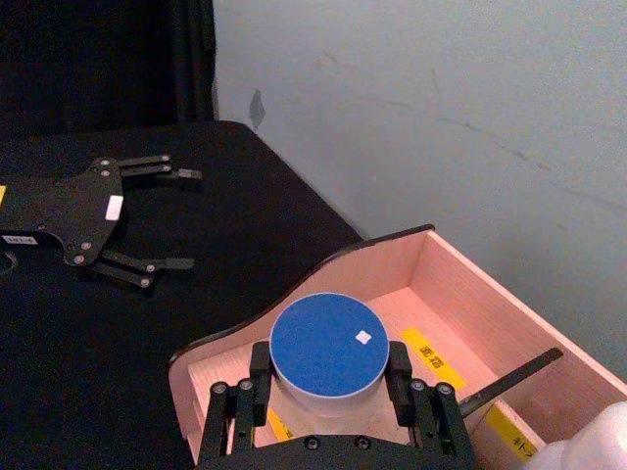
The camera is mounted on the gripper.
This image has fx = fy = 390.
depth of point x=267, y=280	16 in
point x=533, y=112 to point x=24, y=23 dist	30 in
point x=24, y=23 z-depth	25 in
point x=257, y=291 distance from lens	16 in
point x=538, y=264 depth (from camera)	12 in
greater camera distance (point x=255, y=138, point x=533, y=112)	point x=255, y=138
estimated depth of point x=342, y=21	17 in
